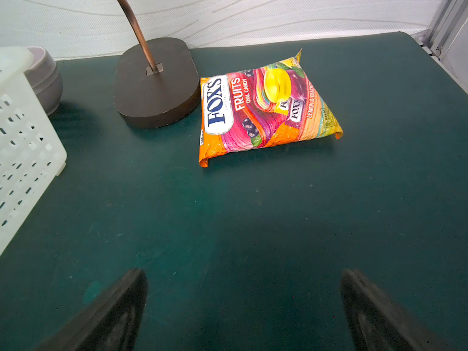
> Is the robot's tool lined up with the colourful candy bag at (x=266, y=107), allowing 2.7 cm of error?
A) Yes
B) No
B
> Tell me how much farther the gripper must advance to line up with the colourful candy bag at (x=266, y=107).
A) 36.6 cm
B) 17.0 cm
B
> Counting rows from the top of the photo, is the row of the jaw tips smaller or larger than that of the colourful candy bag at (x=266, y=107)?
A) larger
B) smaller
A
